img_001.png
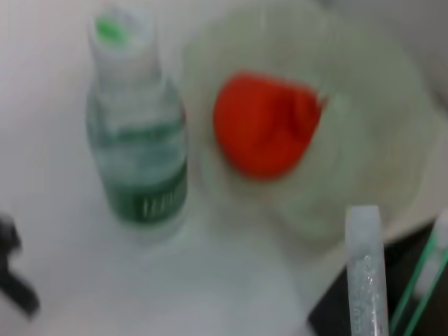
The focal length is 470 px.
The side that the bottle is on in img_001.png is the left.
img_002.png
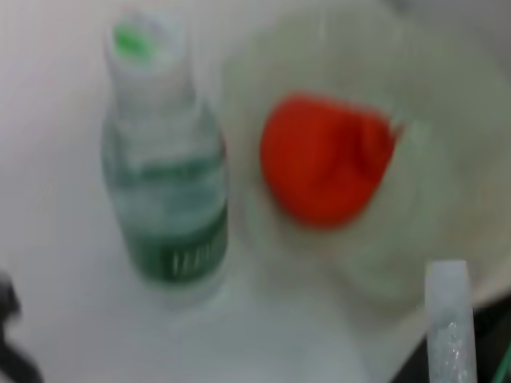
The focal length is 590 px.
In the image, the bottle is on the left.
